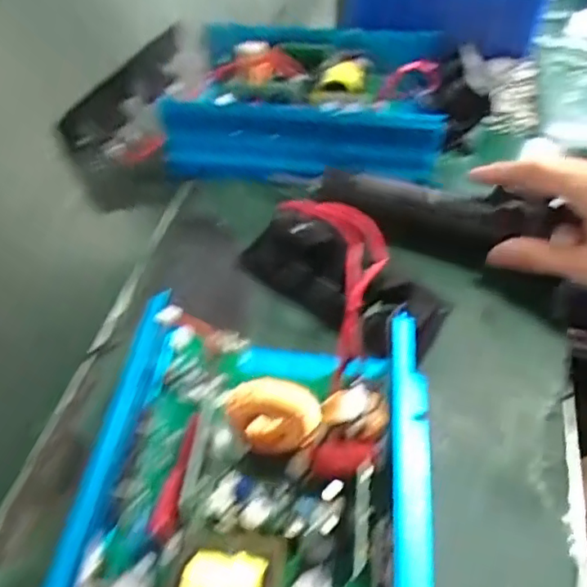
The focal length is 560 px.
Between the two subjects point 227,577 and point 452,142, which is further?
point 452,142

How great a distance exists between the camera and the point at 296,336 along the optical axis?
352mm

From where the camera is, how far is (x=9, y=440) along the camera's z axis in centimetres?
55.8

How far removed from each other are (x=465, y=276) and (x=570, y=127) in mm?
218

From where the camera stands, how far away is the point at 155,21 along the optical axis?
1.099m

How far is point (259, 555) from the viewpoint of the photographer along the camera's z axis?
0.228 metres

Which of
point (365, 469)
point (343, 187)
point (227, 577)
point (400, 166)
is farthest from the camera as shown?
point (400, 166)

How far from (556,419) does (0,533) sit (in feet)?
0.973

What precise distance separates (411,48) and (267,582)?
0.438 meters

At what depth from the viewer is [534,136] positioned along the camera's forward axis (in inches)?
19.06

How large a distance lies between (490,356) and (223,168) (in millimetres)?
250

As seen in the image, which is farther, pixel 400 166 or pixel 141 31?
pixel 141 31

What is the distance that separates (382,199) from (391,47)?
0.184 meters

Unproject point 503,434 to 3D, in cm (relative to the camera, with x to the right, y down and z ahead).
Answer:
(11.8, 7.9, 31.7)

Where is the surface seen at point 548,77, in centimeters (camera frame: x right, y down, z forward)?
(24.3, -20.5, 53.4)

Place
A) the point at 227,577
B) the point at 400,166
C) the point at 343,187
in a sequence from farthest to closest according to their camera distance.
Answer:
1. the point at 400,166
2. the point at 343,187
3. the point at 227,577

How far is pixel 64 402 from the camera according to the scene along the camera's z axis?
1.070 feet

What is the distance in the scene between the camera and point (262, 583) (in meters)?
0.219

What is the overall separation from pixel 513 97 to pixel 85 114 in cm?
37.9

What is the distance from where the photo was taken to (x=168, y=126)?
0.437m

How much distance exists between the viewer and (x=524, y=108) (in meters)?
0.505

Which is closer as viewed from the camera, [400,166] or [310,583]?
[310,583]

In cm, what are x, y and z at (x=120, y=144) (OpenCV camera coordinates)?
(-14.2, -12.3, 46.2)
